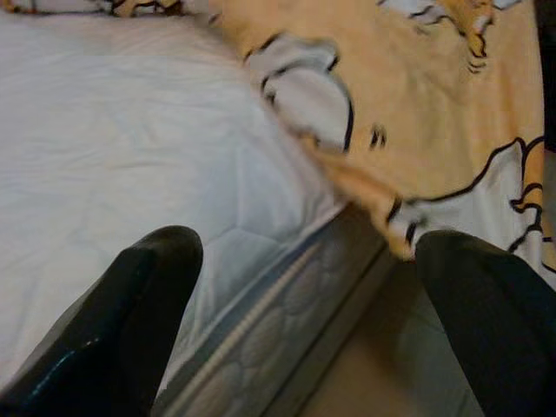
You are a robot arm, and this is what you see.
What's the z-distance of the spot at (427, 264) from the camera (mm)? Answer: approximately 98 mm
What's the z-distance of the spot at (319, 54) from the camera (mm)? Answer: approximately 330 mm
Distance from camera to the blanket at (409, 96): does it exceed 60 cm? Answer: no
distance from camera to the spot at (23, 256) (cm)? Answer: approximately 23.4 cm
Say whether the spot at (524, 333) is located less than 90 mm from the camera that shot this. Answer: yes
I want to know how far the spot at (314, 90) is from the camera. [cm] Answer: approximately 31.2 cm
